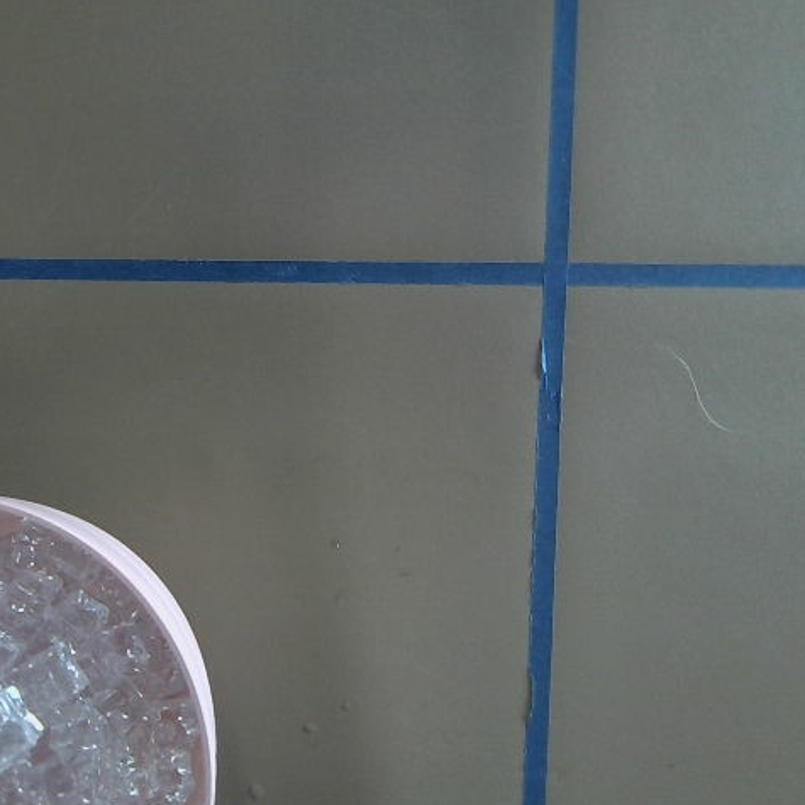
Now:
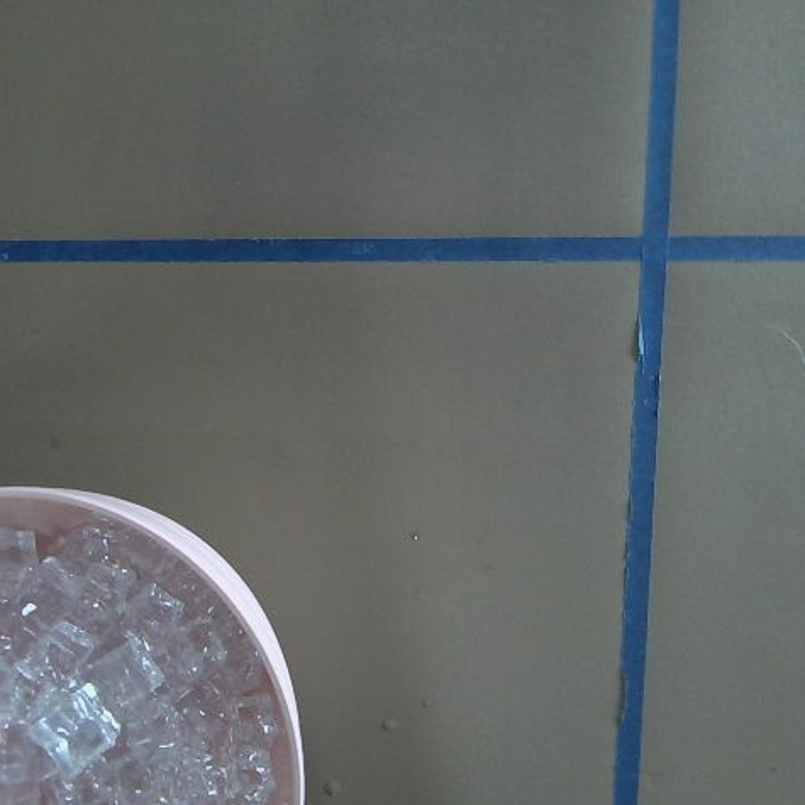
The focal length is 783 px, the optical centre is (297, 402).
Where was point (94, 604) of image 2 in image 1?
[20, 609]
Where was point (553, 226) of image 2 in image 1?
[463, 252]
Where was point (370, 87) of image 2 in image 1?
[293, 119]
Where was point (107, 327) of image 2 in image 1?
[41, 343]
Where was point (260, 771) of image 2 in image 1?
[181, 772]
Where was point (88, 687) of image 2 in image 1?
[12, 689]
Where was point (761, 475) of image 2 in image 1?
[655, 485]
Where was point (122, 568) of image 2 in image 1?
[49, 575]
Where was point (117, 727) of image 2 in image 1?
[40, 729]
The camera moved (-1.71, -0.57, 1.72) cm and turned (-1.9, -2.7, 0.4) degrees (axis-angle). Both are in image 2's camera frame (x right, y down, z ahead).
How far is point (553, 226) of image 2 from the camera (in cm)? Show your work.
Match in image 1: (463, 252)
Lens distortion: small
With the camera's turn undone = (463, 252) rotated by (1.9, 2.7, -0.4) degrees = (502, 222)
Shift in x = 502 - 553 = -51 px
Pixels from centre = 502 - 297 = 205 px
Depth = (focal length × move right - pixels from centre × move ahead) / shift = (783 × (-1.71) - 205 × 1.72) / (-51) = (-1338.93 - 352.6) / (-51) = -1691.53 / (-51) = 33.2 cm
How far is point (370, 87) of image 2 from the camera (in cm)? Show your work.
Match in image 1: (293, 119)
Lens distortion: small
With the camera's turn undone = (293, 119) rotated by (1.9, 2.7, -0.4) degrees = (328, 89)
Shift in x = 328 - 370 = -42 px
Pixels from centre = 328 - 297 = 31 px
Depth = (focal length × move right - pixels from centre × move ahead) / shift = (783 × (-1.71) - 31 × 1.72) / (-42) = (-1338.93 - 53.32) / (-42) = -1392.25 / (-42) = 33.1 cm
